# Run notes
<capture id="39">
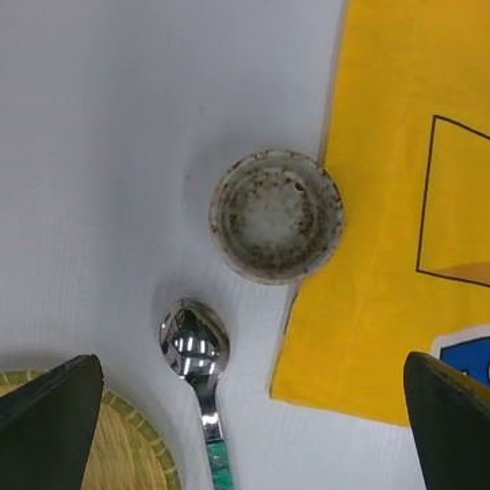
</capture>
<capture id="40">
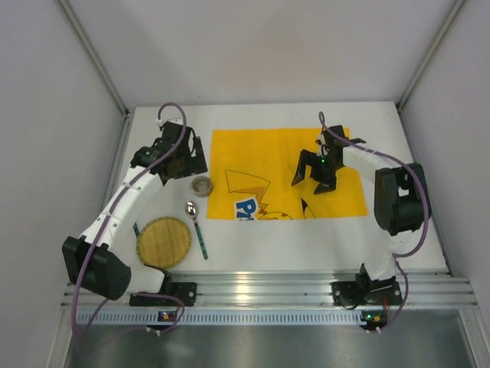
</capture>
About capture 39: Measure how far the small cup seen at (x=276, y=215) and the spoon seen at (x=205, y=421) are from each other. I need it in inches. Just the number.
5.4
